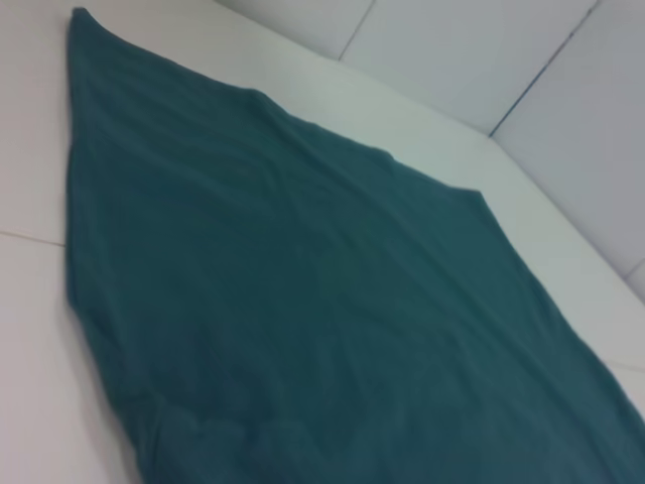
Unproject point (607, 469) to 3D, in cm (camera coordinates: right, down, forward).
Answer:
(22.0, 16.9, 46.8)

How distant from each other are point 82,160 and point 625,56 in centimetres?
92.7

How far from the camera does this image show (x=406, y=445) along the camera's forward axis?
1.177ft

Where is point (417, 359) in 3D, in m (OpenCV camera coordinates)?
(0.072, 0.081, 0.437)

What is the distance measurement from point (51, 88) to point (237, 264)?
0.628 feet

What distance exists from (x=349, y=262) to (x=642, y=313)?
574mm

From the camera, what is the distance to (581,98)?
105.7 cm

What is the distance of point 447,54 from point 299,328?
78.3cm

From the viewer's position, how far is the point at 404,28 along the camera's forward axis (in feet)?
3.207

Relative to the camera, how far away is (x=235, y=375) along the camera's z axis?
1.058ft

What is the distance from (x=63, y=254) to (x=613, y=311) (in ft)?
2.292

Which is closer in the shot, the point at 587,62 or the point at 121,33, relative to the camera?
the point at 121,33

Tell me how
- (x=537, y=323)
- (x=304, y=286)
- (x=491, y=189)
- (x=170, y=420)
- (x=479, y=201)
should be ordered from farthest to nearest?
(x=491, y=189), (x=479, y=201), (x=537, y=323), (x=304, y=286), (x=170, y=420)

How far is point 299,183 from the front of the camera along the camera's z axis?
1.803 feet

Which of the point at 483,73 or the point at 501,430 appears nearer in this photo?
the point at 501,430

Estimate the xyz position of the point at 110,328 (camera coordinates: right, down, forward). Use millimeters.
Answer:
(-99, 40, 298)

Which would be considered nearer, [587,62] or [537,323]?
[537,323]

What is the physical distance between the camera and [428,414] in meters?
0.393

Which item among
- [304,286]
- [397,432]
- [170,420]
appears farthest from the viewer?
[304,286]

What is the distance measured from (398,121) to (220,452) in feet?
2.343

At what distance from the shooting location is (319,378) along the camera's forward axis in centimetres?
36.0

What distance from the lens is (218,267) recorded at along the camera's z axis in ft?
1.269

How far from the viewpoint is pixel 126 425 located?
0.861 feet
